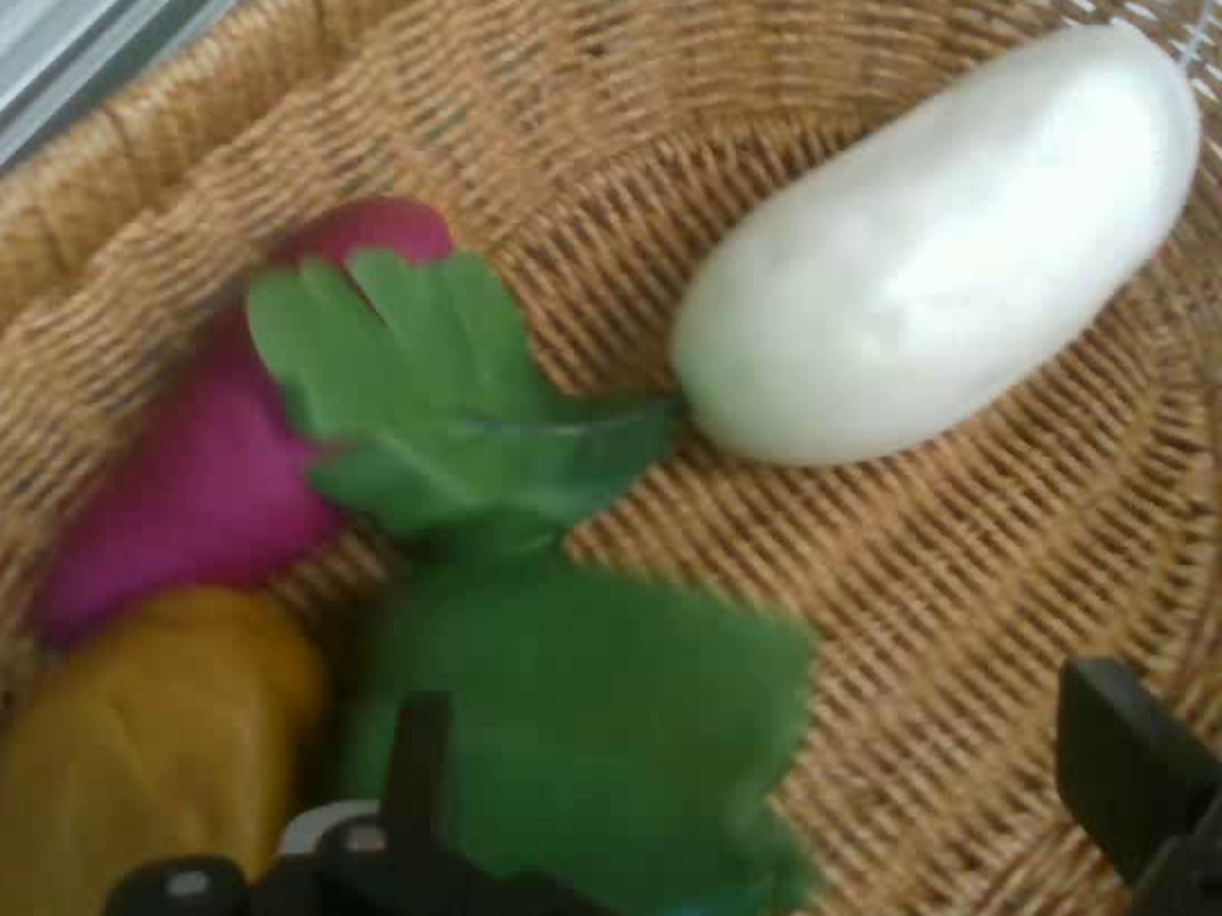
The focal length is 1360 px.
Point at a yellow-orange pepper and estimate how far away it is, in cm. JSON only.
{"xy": [154, 766], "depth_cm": 20.9}
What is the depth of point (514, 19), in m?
0.291
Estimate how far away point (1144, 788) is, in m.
0.149
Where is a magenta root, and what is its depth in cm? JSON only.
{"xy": [212, 482], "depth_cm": 23.6}
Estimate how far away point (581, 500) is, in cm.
26.4
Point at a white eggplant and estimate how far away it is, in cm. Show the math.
Location: (953, 257)
Endpoints: (870, 135), (1023, 379)
Apparent span = √((1023 − 870)² + (379 − 135)²) = 288 px
Real span ≈ 5.7 cm
Depth = focal length × real span ÷ apparent span = 1360 × 5.7 ÷ 288 = 26.9 cm
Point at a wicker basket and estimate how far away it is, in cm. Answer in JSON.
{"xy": [683, 88], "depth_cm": 31.8}
